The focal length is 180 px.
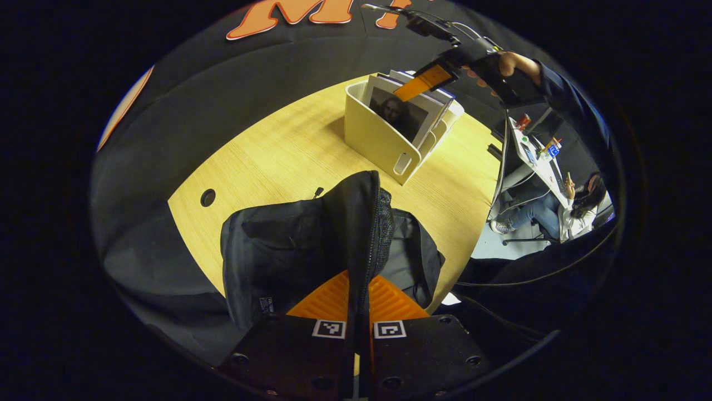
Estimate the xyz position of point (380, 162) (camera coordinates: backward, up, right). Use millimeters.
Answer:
(-441, 119, 68)

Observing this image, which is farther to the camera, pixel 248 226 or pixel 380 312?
pixel 248 226

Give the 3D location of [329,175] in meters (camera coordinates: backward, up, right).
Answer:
(-0.440, 0.081, -0.062)

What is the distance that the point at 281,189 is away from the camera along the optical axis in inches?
16.25

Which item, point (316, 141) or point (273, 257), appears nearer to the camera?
point (273, 257)

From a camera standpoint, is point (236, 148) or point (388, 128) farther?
point (236, 148)

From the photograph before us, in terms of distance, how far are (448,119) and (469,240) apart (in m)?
0.414

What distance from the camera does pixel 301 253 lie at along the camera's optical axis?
31.0 cm

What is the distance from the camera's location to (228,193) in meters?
0.394

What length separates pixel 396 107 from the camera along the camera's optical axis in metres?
0.303

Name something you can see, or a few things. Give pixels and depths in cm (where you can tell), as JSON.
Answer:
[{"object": "cluttered desk", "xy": [534, 156]}, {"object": "seated person", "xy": [578, 206]}, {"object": "cream bookshelf", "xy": [378, 142], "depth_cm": 38.1}, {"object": "wooden table", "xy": [267, 150], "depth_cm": 45.6}, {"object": "black schoolbag", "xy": [278, 245], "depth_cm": 30.6}]

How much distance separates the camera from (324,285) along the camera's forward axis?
0.106m

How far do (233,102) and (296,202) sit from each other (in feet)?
1.260

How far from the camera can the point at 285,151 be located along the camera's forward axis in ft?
1.504

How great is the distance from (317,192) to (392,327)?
1.236 feet

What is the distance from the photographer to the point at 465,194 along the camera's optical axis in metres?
0.469

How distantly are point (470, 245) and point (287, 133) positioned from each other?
0.656 m

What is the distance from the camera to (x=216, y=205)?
1.235ft
